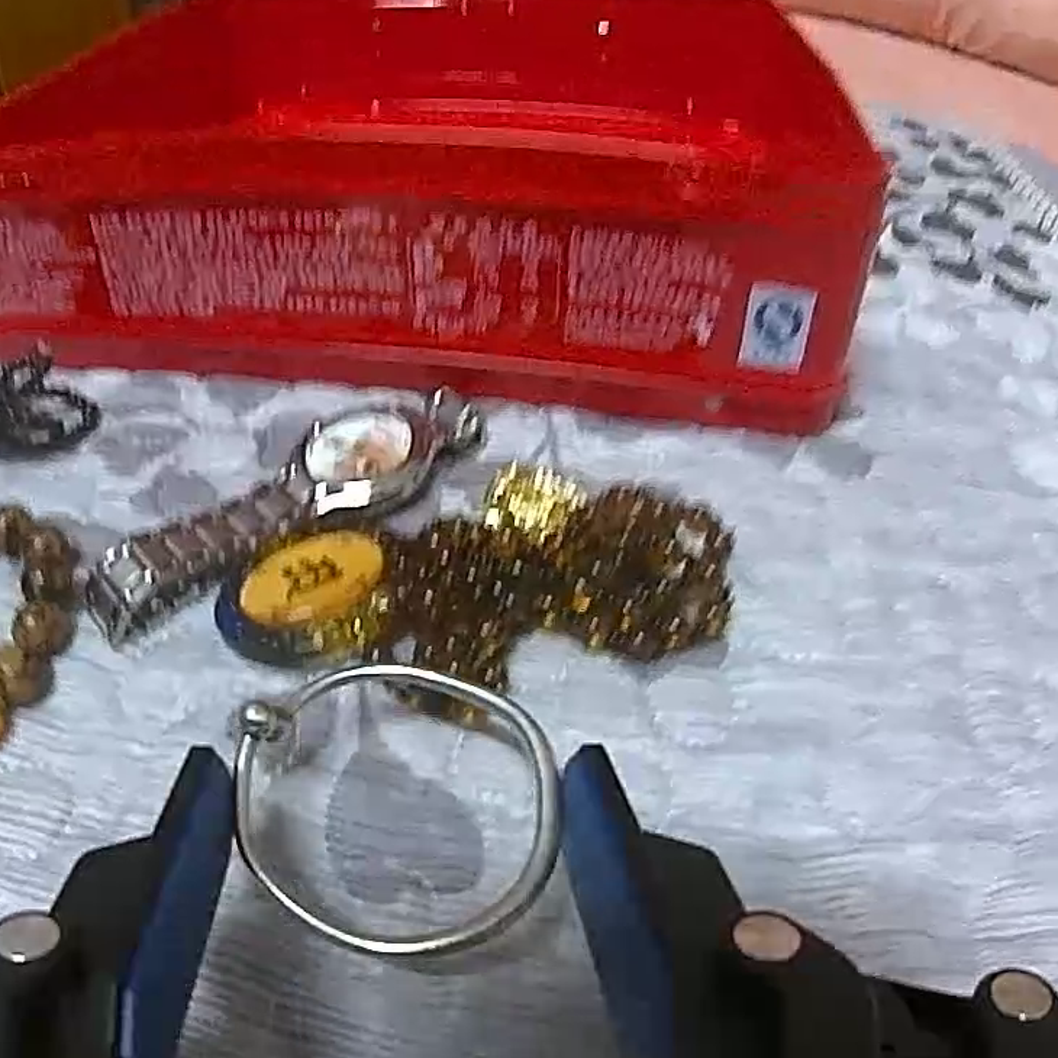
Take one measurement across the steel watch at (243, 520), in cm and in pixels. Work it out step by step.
True span ≈ 9.5 cm
Edges: (84, 598), (474, 408)
Apparent span = sqrt((474 - 84)^2 + (598 - 408)^2) = 434 px
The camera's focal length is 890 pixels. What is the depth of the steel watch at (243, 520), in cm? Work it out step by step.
Depth = focal length * true span / apparent span = 890 * 9.5 / 434 = 19.5 cm
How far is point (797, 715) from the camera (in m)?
0.145
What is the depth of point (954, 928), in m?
0.112
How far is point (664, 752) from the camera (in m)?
0.143
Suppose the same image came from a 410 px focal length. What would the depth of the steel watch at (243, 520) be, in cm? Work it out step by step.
Depth = focal length * true span / apparent span = 410 * 9.5 / 434 = 9.0 cm
